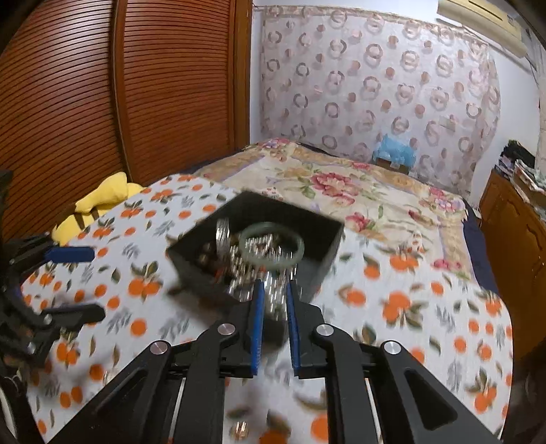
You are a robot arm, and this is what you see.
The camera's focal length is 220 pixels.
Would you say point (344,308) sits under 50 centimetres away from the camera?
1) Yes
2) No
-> 1
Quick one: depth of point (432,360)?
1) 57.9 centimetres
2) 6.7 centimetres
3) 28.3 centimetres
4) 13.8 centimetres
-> 4
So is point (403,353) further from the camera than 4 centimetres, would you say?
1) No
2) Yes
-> 2
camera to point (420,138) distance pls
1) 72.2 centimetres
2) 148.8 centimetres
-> 2
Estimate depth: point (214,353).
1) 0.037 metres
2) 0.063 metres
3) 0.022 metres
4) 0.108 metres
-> 2
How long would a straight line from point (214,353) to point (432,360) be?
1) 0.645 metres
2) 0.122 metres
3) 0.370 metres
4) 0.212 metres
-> 4
